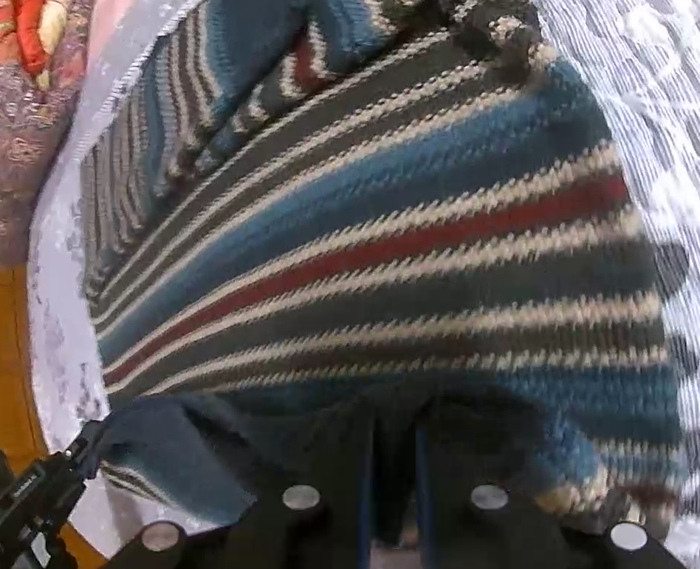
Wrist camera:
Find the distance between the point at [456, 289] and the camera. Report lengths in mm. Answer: I'd say 180 millimeters.
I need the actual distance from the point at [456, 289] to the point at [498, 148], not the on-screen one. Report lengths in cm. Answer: approx 5.9 centimeters
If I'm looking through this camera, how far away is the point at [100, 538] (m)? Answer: About 0.599 meters.
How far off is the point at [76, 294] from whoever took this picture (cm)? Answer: Approximately 56.7 centimeters.
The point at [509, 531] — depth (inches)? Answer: 2.6 inches or so.
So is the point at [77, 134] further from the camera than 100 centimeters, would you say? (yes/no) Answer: No
